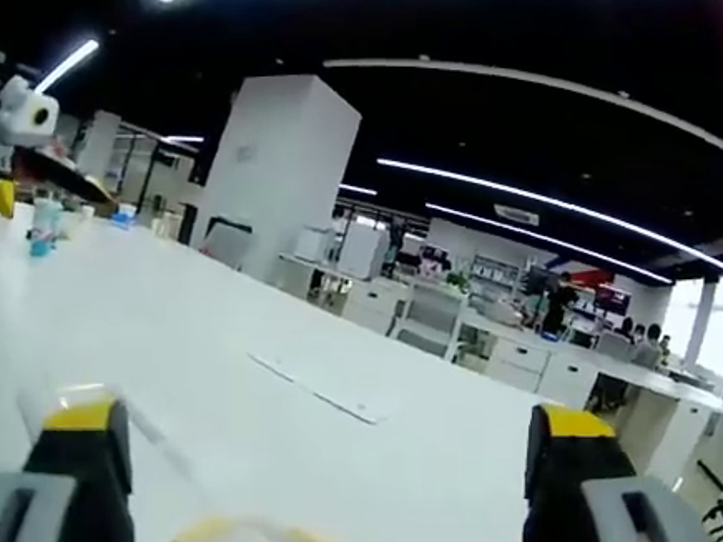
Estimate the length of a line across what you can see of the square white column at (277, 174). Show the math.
Real size: about 145.1 cm
Edge pixels: (216, 153), (336, 194)
Apparent size = sqrt((336 - 216)^2 + (194 - 153)^2) = 127 px
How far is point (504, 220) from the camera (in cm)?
553.4
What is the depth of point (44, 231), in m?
0.745
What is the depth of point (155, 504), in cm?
23.9
